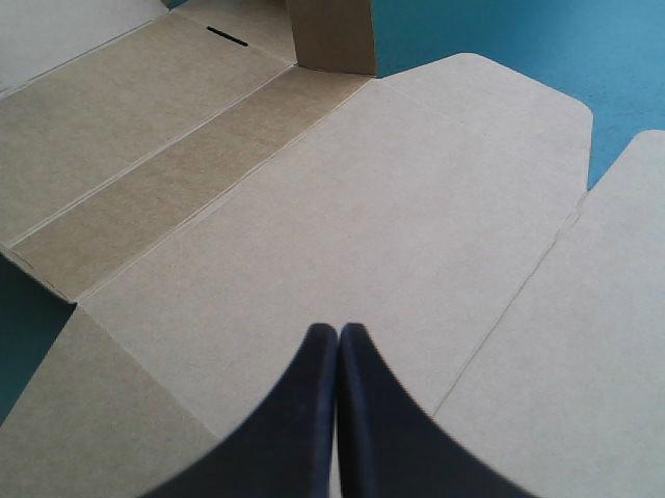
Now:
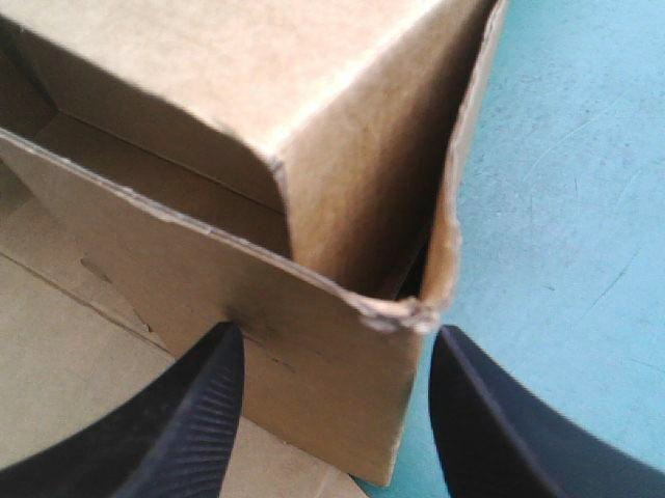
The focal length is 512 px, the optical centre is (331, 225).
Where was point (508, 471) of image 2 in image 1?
on the gripper
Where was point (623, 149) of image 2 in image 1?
[581, 122]
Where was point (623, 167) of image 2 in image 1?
[582, 132]
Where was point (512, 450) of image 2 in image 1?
on the gripper
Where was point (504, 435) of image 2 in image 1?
on the gripper
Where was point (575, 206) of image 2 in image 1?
[548, 154]
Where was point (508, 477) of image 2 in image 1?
on the gripper
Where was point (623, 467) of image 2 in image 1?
on the gripper
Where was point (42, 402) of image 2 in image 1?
[137, 264]
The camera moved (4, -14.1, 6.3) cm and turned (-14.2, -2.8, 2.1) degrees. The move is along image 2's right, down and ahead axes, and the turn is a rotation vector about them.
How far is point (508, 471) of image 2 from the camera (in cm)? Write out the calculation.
Match in image 1: it moves with the camera, so can't triangulate
Depth ≈ 7.4 cm
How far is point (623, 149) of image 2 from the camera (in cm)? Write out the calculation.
Match in image 1: (581, 122)
Lens distortion: small
Corrected for the turn = (581, 122) rotated by (14.2, 2.8, -2.1) degrees = (631, -36)
Disparity in y = -36 - 149 = -185 px
Pixels from centre = -36 - 225 = -261 px
Depth = (focal length * move down - pixels from centre * move ahead) / disparity = (512 * (-14.1) - (-261) * 6.3) / (-185) = (-7219.2 - (-1644.3)) / (-185) = -5574.9 / (-185) = 30.1 cm
